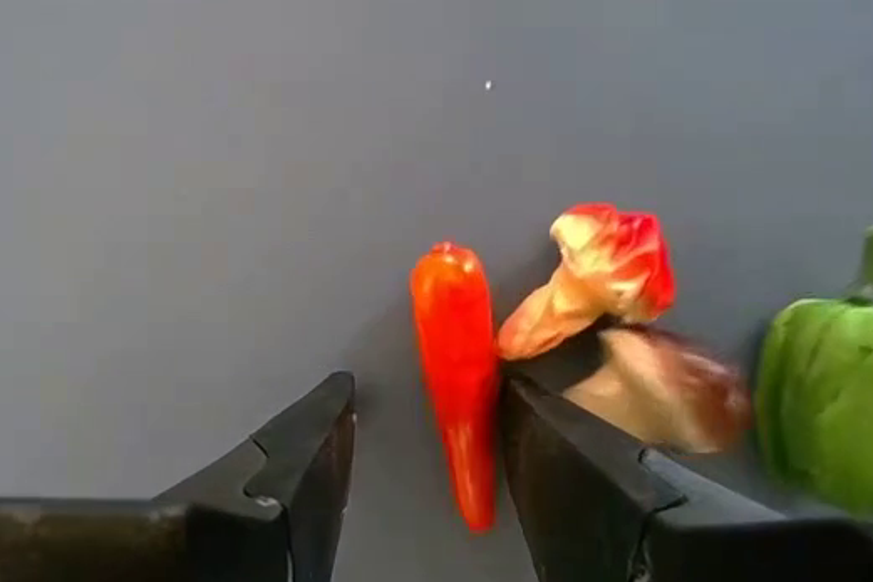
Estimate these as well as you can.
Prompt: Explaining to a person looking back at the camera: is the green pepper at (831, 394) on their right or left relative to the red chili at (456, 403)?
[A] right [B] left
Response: B

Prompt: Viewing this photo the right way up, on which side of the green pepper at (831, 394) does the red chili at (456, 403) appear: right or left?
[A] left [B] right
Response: A

